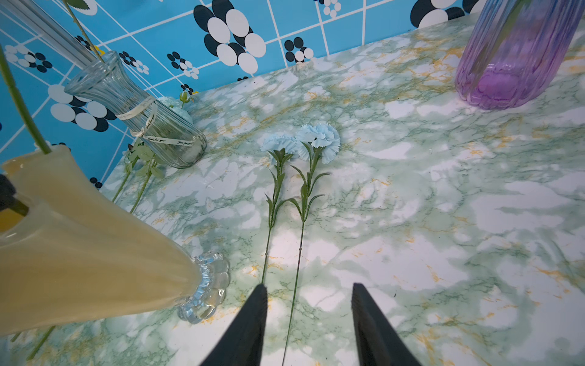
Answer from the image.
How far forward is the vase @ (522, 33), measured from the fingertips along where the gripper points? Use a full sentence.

To be level with the vase @ (522, 33), the gripper must still advance 21.9 centimetres.

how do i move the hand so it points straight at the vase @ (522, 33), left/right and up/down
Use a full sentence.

The alignment correction needed for the vase @ (522, 33) in the gripper's frame is 25.0 centimetres right and 12.3 centimetres up.

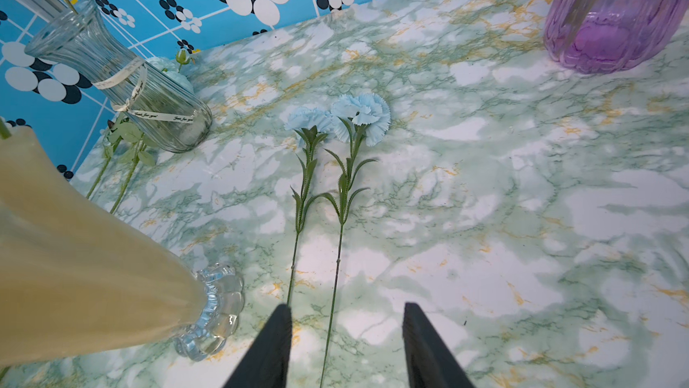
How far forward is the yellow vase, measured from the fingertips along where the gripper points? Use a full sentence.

To be level with the yellow vase, the gripper must still advance 5.1 centimetres.

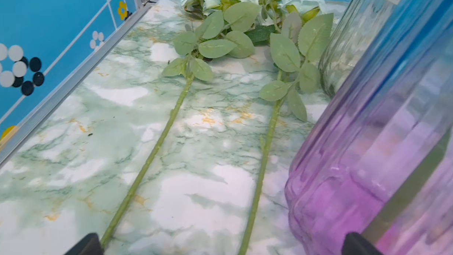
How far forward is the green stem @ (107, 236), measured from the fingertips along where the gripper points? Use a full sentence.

To be level with the green stem @ (107, 236), the gripper must still advance 5.4 centimetres.

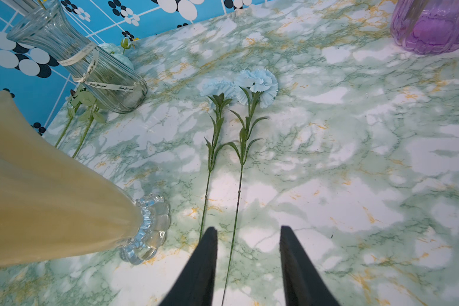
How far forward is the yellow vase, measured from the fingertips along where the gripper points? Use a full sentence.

To be level with the yellow vase, the gripper must still advance 5.1 centimetres.

